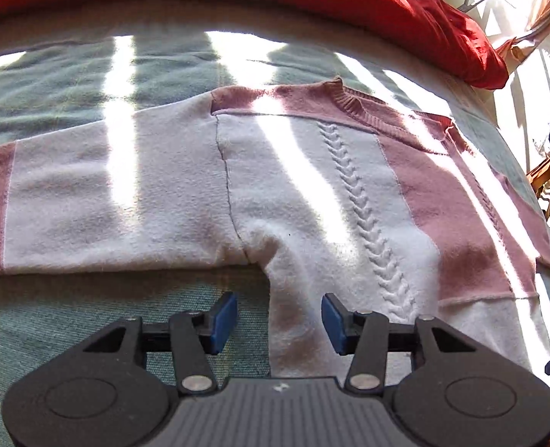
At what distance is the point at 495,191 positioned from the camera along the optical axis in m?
0.325

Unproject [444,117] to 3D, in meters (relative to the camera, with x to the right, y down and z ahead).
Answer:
(0.257, -0.164, 0.358)

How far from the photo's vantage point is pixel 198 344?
8.0 cm

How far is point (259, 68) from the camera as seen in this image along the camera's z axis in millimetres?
318

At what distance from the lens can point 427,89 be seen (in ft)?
1.437

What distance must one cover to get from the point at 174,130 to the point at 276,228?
13.3 cm

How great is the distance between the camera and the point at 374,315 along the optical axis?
3.94 inches

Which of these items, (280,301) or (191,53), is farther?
(191,53)

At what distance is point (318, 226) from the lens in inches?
8.21

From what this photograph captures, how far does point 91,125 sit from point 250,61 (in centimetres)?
21.0

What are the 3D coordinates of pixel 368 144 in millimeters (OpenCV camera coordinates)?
(98, -83, 279)

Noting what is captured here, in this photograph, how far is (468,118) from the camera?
0.448 meters

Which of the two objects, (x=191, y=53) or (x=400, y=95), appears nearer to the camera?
(x=191, y=53)

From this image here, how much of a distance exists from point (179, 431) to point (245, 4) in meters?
0.569

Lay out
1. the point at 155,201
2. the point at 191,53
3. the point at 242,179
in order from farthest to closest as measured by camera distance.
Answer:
the point at 191,53
the point at 242,179
the point at 155,201

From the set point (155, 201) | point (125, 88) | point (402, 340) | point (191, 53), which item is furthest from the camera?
point (191, 53)

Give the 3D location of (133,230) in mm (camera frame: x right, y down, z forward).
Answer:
(-99, 4, 182)

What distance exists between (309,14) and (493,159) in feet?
1.459

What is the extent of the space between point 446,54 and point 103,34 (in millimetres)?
752

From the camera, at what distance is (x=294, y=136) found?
258 millimetres

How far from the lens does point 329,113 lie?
0.292m

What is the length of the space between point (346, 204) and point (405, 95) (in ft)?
0.943

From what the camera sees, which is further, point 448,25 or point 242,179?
point 448,25
